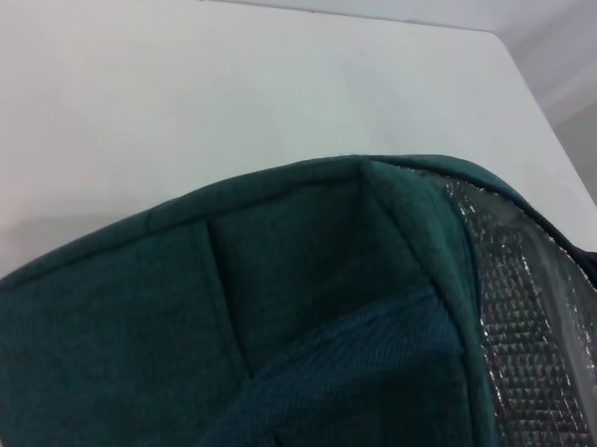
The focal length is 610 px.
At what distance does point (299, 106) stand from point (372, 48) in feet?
0.499

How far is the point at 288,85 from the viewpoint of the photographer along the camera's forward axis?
51.5 centimetres

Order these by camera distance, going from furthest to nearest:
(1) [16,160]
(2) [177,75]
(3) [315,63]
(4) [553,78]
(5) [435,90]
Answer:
(4) [553,78] → (5) [435,90] → (3) [315,63] → (2) [177,75] → (1) [16,160]

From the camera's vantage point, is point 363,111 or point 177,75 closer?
point 177,75

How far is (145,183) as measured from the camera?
0.384m

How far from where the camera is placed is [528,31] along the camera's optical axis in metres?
0.873

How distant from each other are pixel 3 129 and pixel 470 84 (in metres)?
0.548

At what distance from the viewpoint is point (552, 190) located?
0.753 metres

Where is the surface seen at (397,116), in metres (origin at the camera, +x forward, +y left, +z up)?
(0.601, -0.097, 0.105)

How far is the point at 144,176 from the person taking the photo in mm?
386

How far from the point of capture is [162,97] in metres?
0.424

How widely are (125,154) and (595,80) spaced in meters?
1.176

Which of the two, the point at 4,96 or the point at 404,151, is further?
the point at 404,151

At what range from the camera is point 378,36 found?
636 millimetres

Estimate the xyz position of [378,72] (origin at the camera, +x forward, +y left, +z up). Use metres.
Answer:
(0.611, -0.079, 0.151)

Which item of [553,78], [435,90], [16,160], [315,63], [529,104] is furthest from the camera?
[553,78]

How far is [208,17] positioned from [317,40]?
120 mm

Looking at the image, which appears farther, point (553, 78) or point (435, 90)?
point (553, 78)

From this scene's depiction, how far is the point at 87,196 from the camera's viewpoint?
35.4 cm

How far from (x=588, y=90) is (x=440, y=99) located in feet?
2.725

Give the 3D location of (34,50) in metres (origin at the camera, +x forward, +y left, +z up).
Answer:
(0.375, 0.162, 0.107)

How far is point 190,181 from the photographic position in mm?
408

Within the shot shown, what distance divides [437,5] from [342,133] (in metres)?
0.243
